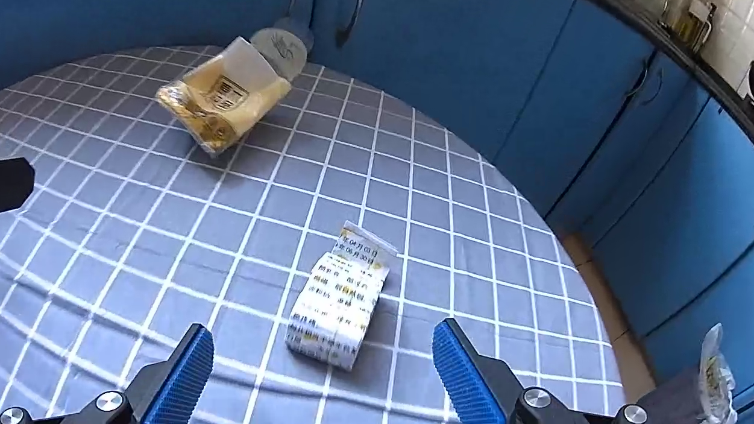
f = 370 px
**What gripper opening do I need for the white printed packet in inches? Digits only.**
1.2

